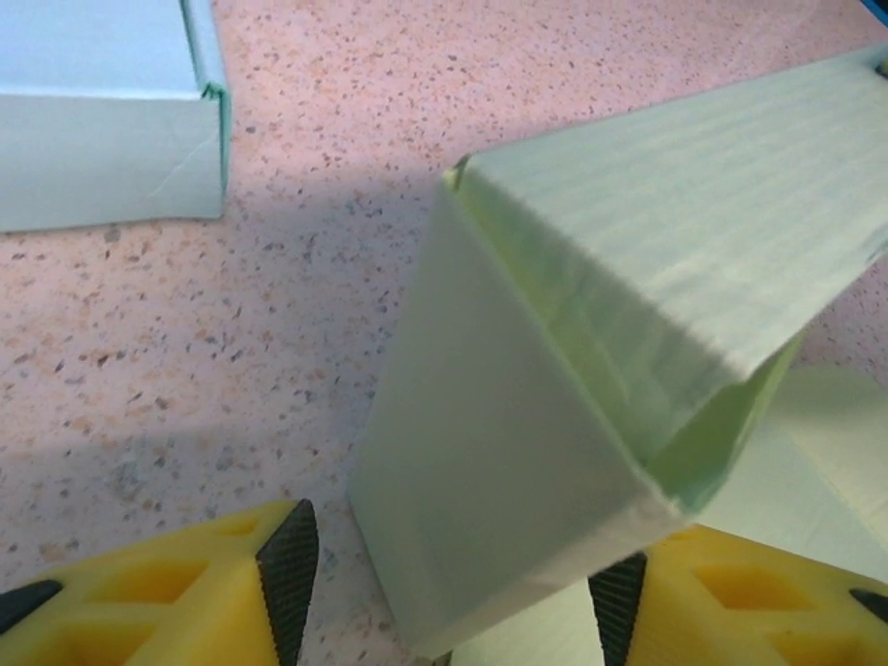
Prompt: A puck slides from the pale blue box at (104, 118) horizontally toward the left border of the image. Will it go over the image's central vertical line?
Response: no

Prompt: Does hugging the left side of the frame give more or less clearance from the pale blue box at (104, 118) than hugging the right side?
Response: less

